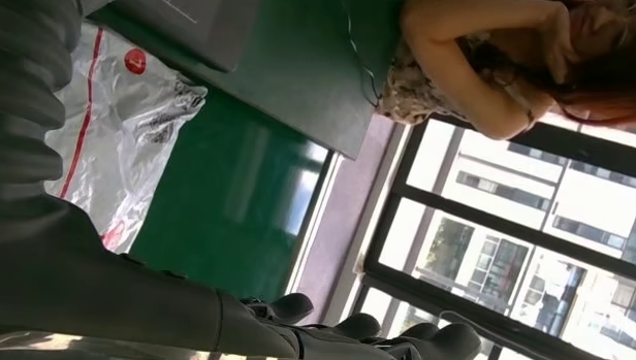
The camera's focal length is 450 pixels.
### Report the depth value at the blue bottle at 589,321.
No blue bottle in view

